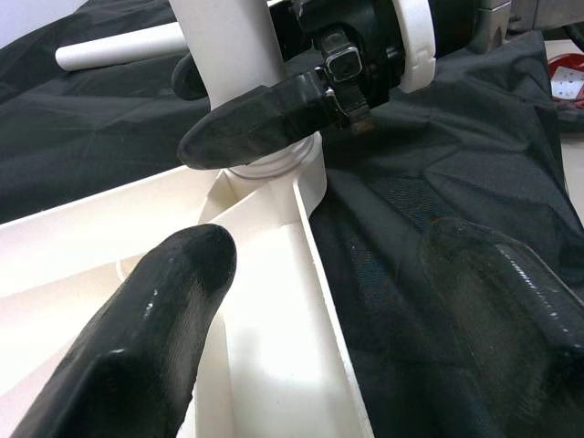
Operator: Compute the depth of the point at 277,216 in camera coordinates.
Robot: The camera is 17.9 cm from the point at 277,216.
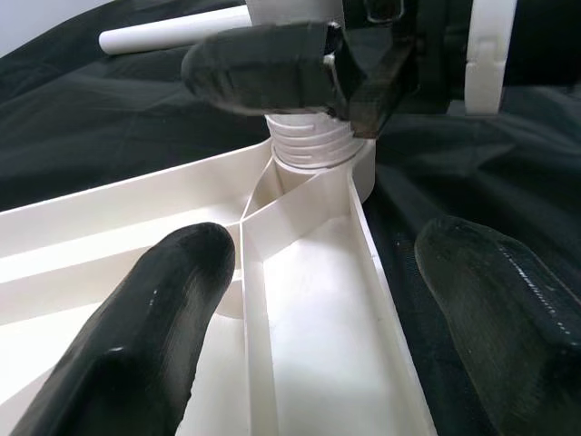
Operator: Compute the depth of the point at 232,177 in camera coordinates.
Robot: The camera is 19.3 cm from the point at 232,177.
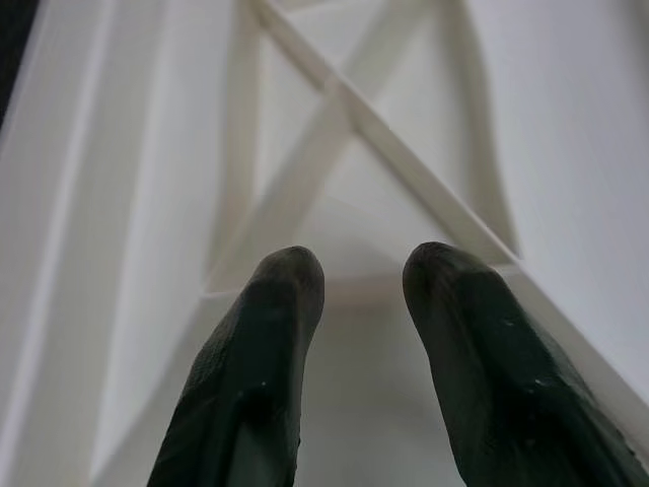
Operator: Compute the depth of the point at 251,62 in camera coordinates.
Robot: The camera is 18.2 cm from the point at 251,62.
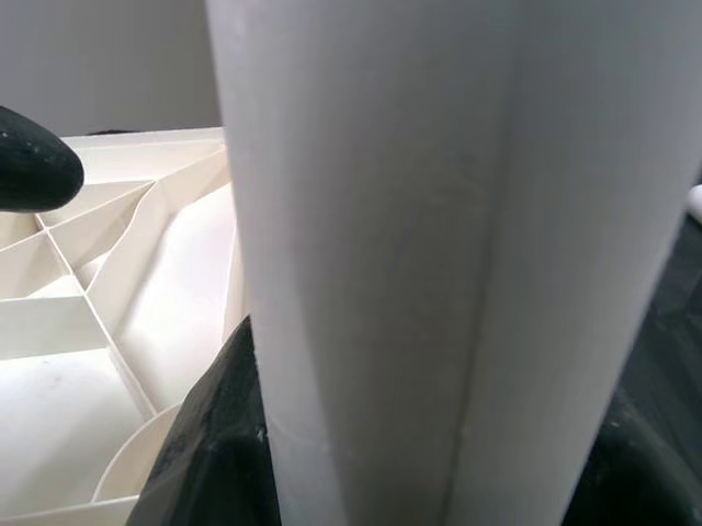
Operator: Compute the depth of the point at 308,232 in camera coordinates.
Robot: The camera is 5.0 cm from the point at 308,232.
